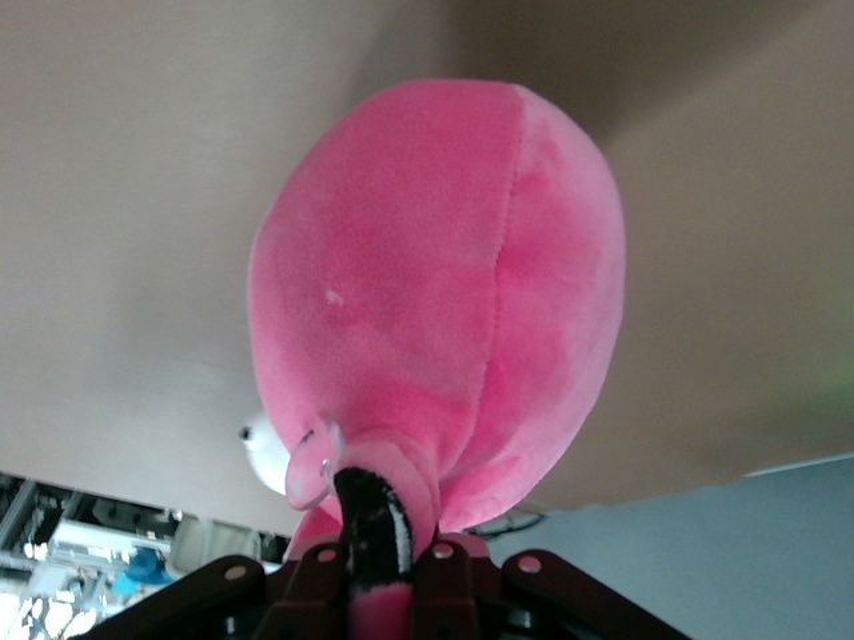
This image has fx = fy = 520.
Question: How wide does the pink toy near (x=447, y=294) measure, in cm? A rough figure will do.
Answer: 12 cm.

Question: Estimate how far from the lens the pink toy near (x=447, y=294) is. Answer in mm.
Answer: 140 mm.

